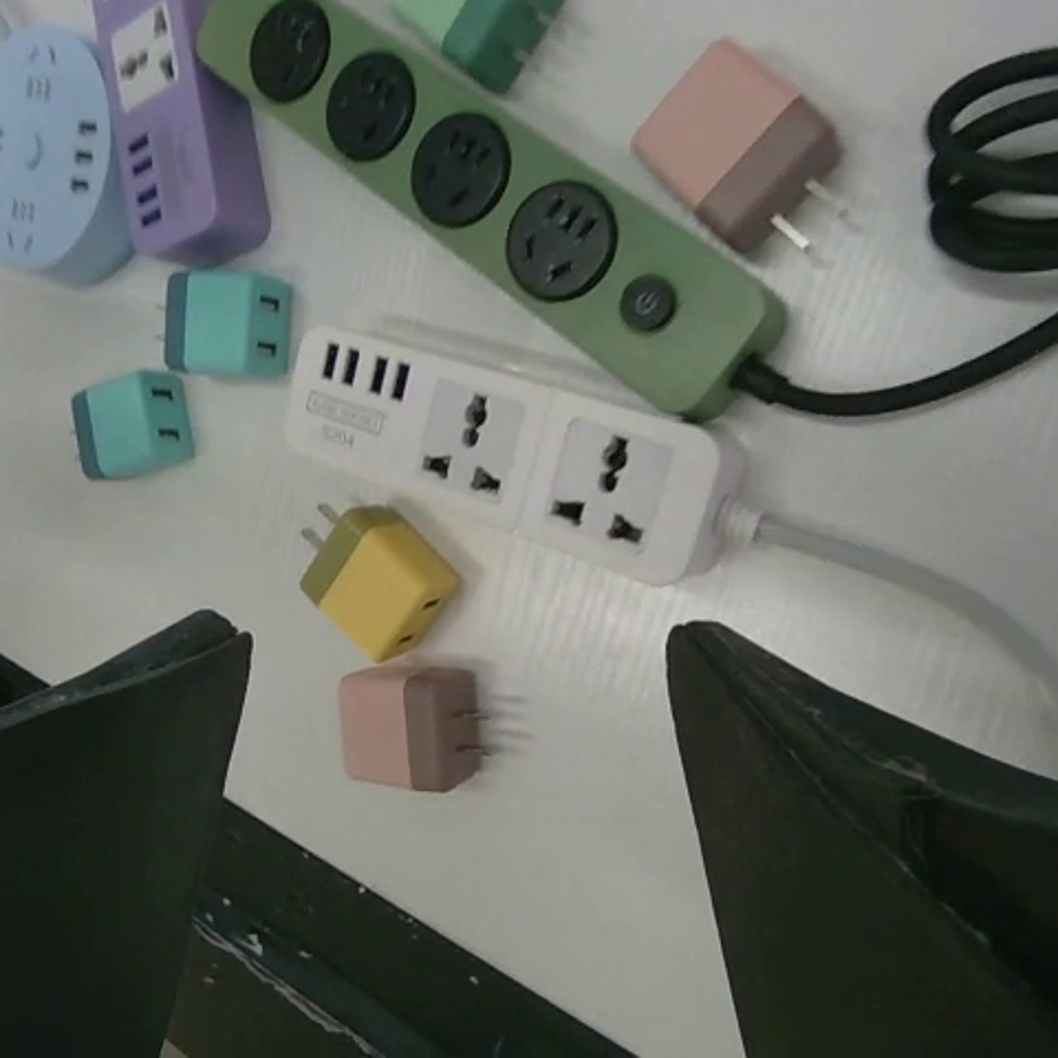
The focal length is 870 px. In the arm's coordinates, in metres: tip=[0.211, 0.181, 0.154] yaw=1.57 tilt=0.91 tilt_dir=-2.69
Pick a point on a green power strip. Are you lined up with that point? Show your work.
Green power strip: pixel (638, 292)
Spot straight below the gripper: (661, 557)
Error right in the picture ≈ -0.008 m
Error up in the picture ≈ 0.078 m
Picture right, in the arm's axes = (cos(yaw), sin(yaw)) = (cos(1.57), sin(1.57)) = (0.001, 1.000)
Picture up, in the arm's axes = (-sin(yaw), cos(yaw)) = (-1.000, 0.001)
Move = error right × picture right + error up × picture up = -0.008 × (0.001, 1.000) + 0.078 × (-1.000, 0.001) = (-0.078, -0.008) m
New position = tip + move = (0.211, 0.181) + (-0.078, -0.008) = (0.133, 0.173) m
Distance to move = √((-0.078)² + (-0.008)²) = 0.078 m
Lined up (within 0.02 m)? 0.078 ≥ 0.02, so no
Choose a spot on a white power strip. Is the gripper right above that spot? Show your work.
White power strip: pixel (618, 486)
Spot straight below the gripper: (661, 557)
Error right in the picture ≈ -0.014 m
Error up in the picture ≈ 0.021 m
Picture right, in the arm's axes = (cos(yaw), sin(yaw)) = (cos(1.57), sin(1.57)) = (0.001, 1.000)
Picture up, in the arm's axes = (-sin(yaw), cos(yaw)) = (-1.000, 0.001)
Move = error right × picture right + error up × picture up = -0.014 × (0.001, 1.000) + 0.021 × (-1.000, 0.001) = (-0.021, -0.014) m
New position = tip + move = (0.211, 0.181) + (-0.021, -0.014) = (0.190, 0.167) m
Distance to move = √((-0.021)² + (-0.014)²) = 0.025 m
Lined up (within 0.02 m)? 0.025 ≥ 0.02, so no
